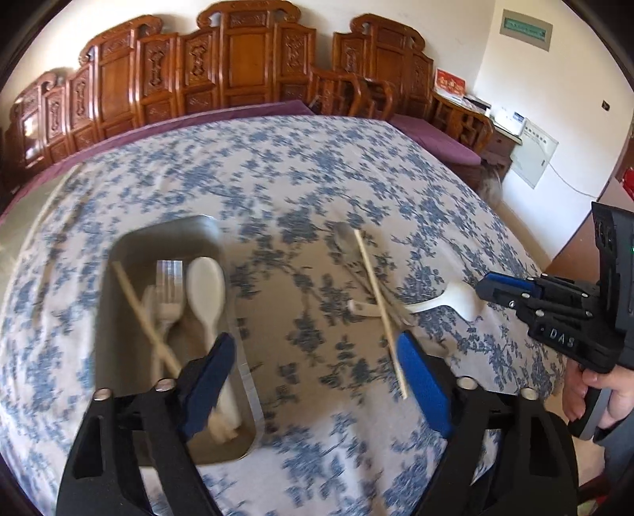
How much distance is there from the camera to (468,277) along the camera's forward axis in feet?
0.923

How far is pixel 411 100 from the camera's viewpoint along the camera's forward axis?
1186mm

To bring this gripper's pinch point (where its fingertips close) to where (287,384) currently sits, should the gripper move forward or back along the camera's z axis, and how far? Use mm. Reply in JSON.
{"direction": "forward", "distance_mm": 52}

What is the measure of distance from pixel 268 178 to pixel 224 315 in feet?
0.761

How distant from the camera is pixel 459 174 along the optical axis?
97.7cm

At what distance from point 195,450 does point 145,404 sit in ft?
0.421

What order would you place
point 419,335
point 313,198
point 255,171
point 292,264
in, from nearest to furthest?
1. point 419,335
2. point 292,264
3. point 313,198
4. point 255,171

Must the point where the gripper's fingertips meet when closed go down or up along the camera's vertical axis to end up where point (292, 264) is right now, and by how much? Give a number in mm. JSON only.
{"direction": "up", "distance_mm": 41}

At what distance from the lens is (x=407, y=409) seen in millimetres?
176

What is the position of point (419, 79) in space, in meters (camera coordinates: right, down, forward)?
(0.660, -1.213, 1.100)

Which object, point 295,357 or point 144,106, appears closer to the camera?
point 295,357

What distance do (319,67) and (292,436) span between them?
1448 mm

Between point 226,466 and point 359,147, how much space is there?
57.4 cm

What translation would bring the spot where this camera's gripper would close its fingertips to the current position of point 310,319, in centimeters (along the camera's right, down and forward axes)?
(-0.5, 1.1, 9.2)

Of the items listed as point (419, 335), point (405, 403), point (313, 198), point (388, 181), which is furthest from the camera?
point (388, 181)

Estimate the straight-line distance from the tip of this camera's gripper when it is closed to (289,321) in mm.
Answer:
92

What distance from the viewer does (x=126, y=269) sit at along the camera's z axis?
19.6 cm

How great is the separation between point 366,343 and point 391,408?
65mm

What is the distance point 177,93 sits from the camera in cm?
81.1

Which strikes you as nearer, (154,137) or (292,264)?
(292,264)

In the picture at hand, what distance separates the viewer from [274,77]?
0.937 metres

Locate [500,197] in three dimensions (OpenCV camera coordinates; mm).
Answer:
(1390, -545, 1395)

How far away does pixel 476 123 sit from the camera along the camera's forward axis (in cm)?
96.0

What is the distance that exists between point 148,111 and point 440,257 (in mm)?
1369

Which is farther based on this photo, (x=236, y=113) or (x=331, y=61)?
(x=331, y=61)

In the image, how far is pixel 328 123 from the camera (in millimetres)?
569

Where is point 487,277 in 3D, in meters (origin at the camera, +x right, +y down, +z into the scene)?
(0.159, 0.007, 0.186)
